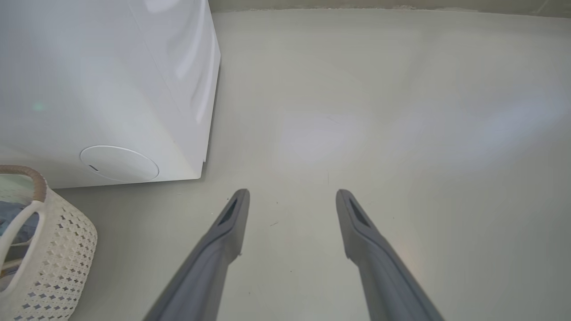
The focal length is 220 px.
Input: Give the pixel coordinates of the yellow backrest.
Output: No yellow backrest in view.
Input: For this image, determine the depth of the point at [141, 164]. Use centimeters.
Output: 33.1
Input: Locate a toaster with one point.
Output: Not in view.
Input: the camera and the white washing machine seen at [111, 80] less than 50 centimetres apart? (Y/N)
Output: Y.
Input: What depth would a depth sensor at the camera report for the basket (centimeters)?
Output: 26.2
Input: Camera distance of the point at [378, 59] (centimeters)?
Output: 62.0
